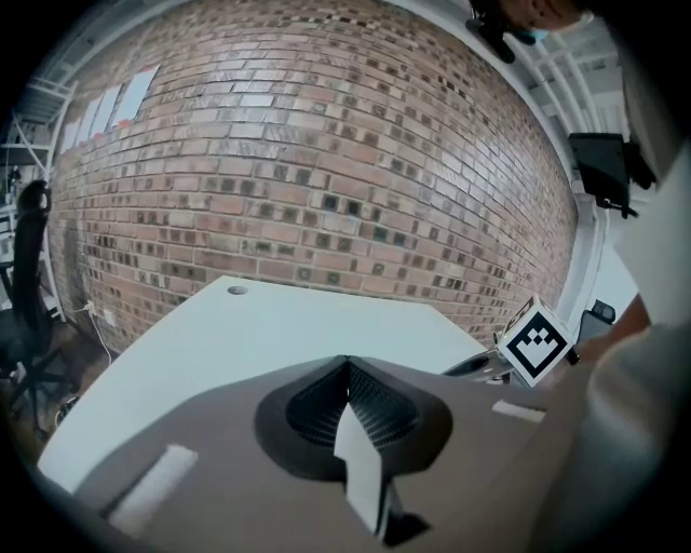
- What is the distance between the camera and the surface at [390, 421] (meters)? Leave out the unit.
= 0.059
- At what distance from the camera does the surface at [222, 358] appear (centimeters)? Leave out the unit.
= 19.7
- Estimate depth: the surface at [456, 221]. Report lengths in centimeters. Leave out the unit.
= 57.5
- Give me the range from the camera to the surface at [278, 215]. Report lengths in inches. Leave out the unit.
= 18.1
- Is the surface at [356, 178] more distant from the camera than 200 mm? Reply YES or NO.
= YES
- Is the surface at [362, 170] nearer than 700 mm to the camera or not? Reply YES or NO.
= YES
